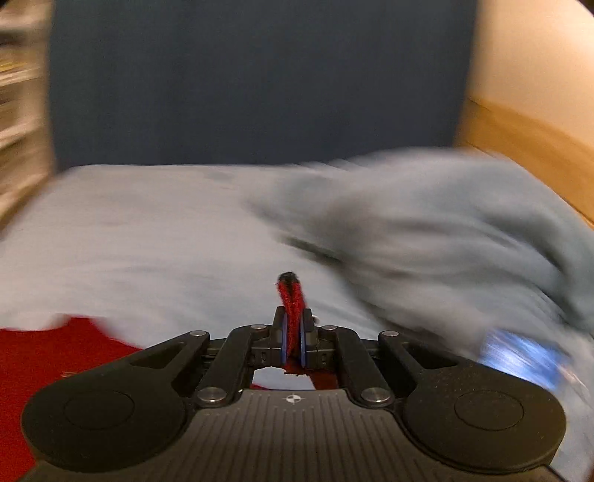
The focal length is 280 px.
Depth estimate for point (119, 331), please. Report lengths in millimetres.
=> Roughly 408 millimetres from the viewpoint.
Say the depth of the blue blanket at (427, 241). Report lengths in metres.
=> Approximately 0.436 metres.
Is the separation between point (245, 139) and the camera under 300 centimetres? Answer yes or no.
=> yes
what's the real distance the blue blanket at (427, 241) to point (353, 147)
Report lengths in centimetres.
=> About 87.6 centimetres, straight-line.
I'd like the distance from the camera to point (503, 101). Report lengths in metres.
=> About 1.011 metres.
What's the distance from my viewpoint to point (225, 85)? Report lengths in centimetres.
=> 93.4 centimetres from the camera.
